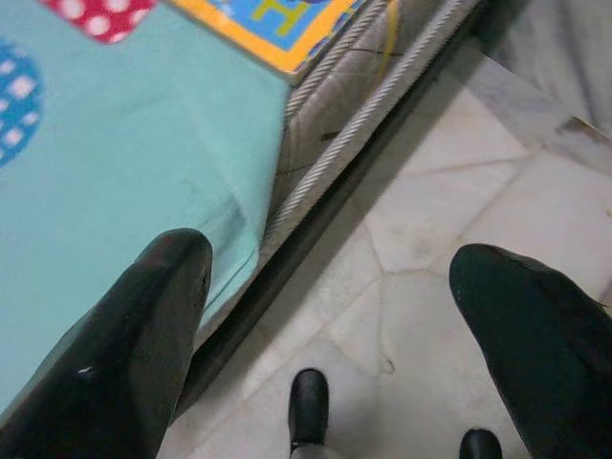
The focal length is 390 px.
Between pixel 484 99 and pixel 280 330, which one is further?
pixel 484 99

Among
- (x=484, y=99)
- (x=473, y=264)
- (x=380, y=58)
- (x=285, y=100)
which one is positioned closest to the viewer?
(x=473, y=264)

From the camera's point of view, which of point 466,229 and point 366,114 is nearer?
point 366,114

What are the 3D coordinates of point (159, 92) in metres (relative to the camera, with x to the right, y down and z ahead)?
(-0.122, -0.110, 0.309)

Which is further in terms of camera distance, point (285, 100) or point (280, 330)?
point (280, 330)

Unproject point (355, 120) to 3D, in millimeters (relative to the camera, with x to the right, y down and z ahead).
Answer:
(40, -101, 361)

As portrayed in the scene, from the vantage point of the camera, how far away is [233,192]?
0.290 metres

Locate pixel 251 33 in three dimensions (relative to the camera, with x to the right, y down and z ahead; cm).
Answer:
(-4.9, -15.8, 31.3)

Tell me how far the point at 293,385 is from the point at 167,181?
499mm

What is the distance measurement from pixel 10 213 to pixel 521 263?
0.347m

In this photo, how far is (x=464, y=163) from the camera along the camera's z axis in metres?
0.749

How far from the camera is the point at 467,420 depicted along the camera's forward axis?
0.670 m

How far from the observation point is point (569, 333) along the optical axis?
65 mm

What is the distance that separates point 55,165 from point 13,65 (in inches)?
3.88

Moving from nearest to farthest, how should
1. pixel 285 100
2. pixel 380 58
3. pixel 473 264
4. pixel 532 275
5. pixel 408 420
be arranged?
pixel 532 275 → pixel 473 264 → pixel 285 100 → pixel 380 58 → pixel 408 420

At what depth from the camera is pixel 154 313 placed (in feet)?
0.219

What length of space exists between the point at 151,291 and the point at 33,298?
276mm

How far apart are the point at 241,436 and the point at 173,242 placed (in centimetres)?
65.8

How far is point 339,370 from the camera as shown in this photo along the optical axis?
0.668 meters

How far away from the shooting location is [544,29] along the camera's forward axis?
0.817m

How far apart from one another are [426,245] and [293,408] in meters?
0.375

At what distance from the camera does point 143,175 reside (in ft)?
0.969

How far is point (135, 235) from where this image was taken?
0.940ft
